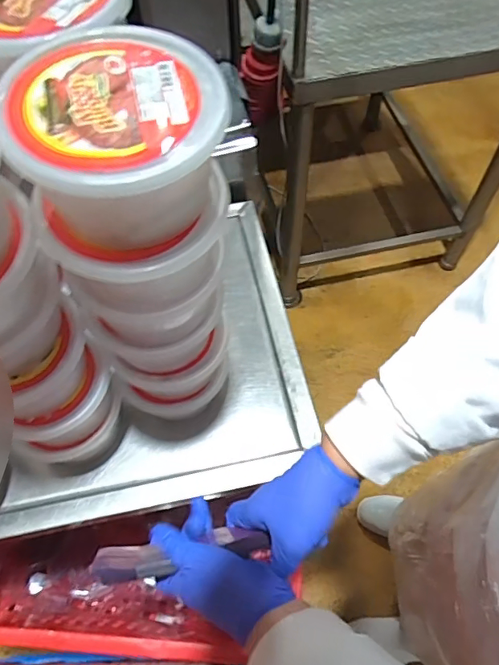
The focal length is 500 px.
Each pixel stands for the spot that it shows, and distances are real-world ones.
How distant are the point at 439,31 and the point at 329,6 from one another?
24.5 cm

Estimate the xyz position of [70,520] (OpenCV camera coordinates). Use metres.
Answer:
(-0.187, 0.196, 0.510)

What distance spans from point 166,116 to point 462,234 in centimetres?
144.8

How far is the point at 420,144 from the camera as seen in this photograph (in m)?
1.916

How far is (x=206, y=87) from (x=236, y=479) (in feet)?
1.292

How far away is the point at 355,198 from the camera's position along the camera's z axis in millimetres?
1861

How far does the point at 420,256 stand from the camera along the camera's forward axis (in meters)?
1.673

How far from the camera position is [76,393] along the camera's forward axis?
44.2 centimetres

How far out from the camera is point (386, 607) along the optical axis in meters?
1.149

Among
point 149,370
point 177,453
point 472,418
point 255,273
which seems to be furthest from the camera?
point 255,273

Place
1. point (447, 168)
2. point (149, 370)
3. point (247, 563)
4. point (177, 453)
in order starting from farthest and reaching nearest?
point (447, 168) > point (177, 453) > point (149, 370) > point (247, 563)

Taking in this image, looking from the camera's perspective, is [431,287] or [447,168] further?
[447,168]

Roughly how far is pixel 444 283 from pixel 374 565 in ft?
3.002

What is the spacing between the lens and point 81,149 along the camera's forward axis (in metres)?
0.241

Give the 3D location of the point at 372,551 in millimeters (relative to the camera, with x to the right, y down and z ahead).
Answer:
(302, 540, 1216)

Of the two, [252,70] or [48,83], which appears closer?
[48,83]

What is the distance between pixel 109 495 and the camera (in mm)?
520

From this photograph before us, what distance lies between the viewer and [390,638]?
3.461ft

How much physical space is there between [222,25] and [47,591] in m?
0.906

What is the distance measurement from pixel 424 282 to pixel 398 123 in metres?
0.647

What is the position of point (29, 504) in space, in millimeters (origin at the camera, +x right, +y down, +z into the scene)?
(-234, 183, 519)

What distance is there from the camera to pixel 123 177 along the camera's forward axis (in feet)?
0.761

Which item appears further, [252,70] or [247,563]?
[252,70]
